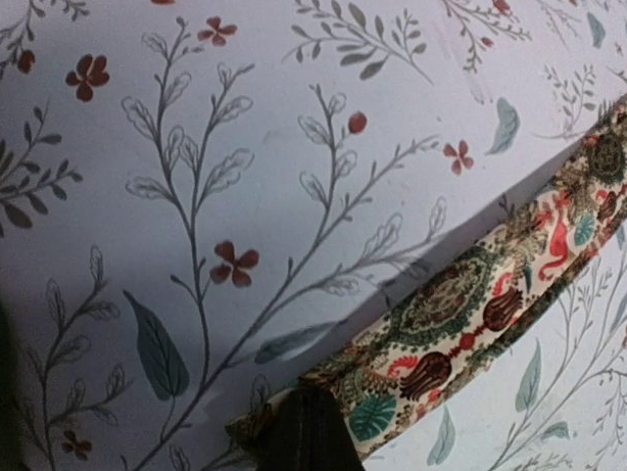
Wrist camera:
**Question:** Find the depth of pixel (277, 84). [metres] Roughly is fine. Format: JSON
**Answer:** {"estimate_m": 0.10}

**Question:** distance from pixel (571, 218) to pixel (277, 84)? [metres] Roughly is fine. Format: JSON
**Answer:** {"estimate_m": 0.12}

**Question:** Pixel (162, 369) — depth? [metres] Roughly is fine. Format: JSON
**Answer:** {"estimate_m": 0.09}

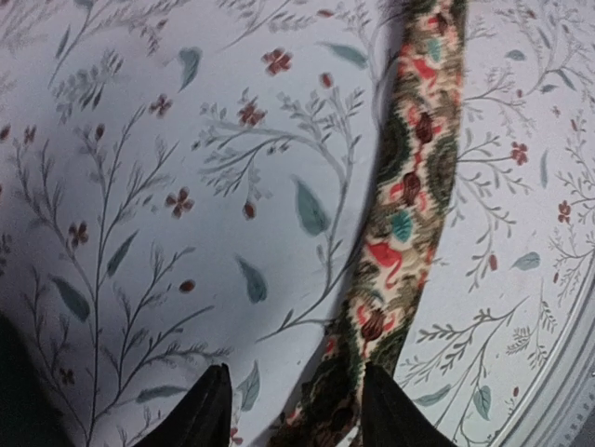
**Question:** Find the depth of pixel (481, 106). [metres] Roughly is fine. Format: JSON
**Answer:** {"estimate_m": 0.17}

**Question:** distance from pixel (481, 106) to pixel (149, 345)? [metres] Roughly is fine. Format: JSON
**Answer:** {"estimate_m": 0.24}

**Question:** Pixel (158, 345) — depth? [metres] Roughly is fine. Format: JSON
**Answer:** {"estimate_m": 0.15}

